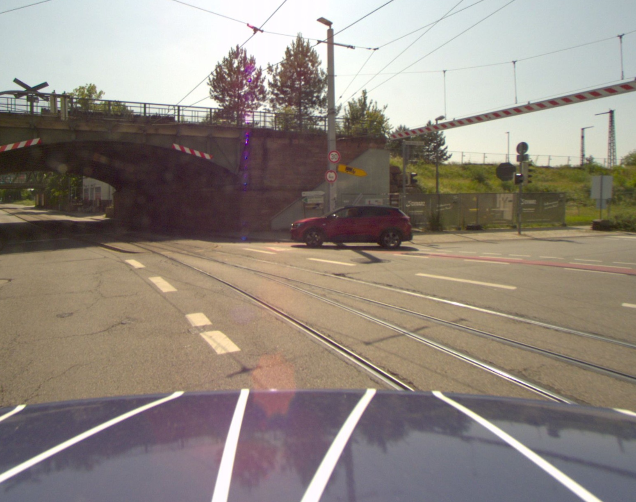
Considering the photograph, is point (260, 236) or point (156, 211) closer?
point (260, 236)

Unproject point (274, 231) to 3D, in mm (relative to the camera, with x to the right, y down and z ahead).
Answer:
(-2578, -1108, 20852)

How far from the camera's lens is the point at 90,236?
17.0 metres

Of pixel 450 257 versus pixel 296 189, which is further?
pixel 296 189

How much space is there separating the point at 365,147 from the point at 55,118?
17.3m

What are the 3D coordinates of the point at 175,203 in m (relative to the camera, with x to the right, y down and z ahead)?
(-10.82, -3.49, 26.47)

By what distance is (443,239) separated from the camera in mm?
18164

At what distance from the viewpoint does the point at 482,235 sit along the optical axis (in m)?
20.0

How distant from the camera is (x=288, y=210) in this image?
21308 mm

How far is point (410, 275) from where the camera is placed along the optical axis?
9.13 metres

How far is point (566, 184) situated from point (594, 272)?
37.8 meters

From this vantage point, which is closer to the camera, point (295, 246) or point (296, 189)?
point (295, 246)

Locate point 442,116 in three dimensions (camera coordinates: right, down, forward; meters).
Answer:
(6.16, -7.00, 20.10)

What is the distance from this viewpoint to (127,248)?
1252cm

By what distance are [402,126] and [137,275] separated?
55918 millimetres

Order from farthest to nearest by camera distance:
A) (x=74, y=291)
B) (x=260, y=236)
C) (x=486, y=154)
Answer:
(x=486, y=154) > (x=260, y=236) > (x=74, y=291)

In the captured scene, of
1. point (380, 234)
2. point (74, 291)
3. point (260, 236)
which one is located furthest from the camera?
point (260, 236)

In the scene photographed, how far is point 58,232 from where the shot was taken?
19.8 meters

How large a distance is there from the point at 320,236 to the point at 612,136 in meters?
84.2

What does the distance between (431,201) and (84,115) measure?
1896 cm

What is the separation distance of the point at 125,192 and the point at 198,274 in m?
30.8

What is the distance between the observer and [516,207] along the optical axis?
22959mm

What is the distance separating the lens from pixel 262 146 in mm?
20333
